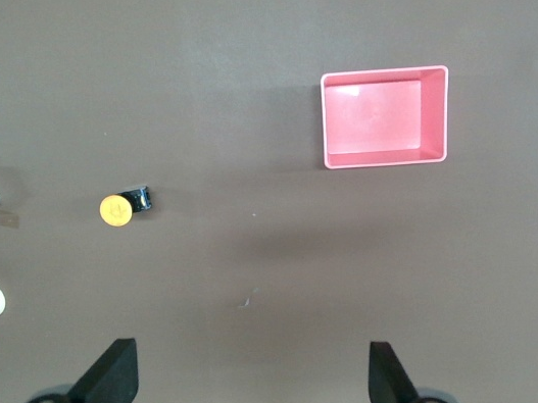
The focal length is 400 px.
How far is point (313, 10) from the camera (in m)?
0.496
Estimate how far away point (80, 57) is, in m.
0.513
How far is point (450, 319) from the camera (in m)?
0.591
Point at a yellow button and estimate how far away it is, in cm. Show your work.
Position in the image: (115, 211)
Edge pixels: (100, 210), (132, 210)
Span in pixels = 132 - 100 = 32 px
True span: about 3.9 cm
Distance = focal length * true span / span in pixels = 400 * 3.9 / 32 = 48.8 cm
